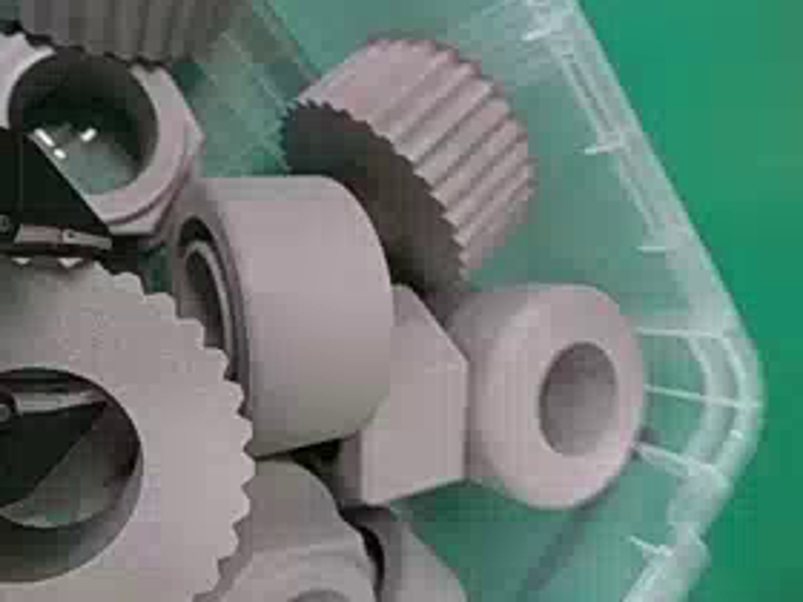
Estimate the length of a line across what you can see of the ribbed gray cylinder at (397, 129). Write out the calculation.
Real size ≈ 9.1 cm
Opposite edges: (336, 67), (504, 236)
Size in the image = √((504 - 336)² + (236 - 67)²) = 238 px
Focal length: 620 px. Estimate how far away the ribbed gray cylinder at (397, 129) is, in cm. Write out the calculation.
Distance from the camera = focal length · real size / size in the image = 620 · 9.1 / 238 = 23.7 cm
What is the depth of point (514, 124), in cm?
23.5
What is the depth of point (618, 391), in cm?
27.6
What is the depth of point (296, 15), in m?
0.288
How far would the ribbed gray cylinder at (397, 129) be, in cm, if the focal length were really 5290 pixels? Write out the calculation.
Distance from the camera = focal length · real size / size in the image = 5290 · 9.1 / 238 = 202.3 cm
